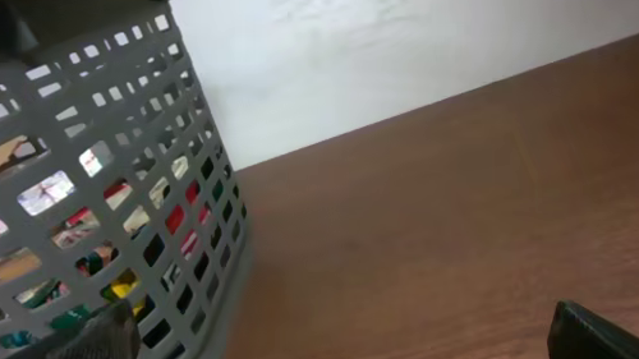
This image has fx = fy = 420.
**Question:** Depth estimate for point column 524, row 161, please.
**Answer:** 40.1 cm.

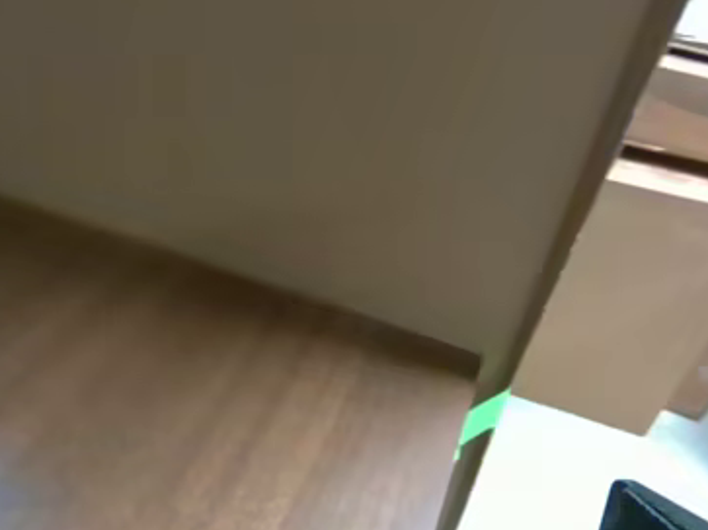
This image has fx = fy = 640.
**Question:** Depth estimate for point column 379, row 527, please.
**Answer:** 41.3 cm.

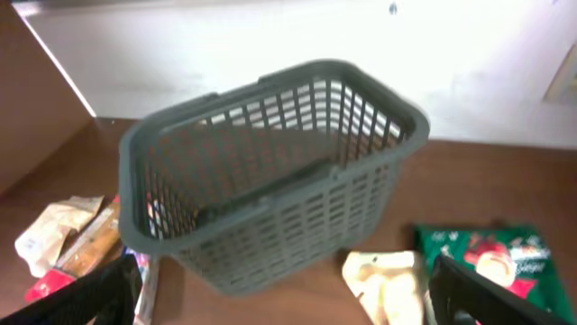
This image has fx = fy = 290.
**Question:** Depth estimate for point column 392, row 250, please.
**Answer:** 57.5 cm.

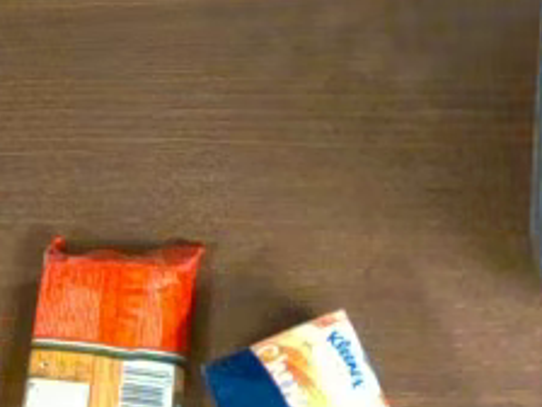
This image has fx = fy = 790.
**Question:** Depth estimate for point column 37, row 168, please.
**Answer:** 46.9 cm.

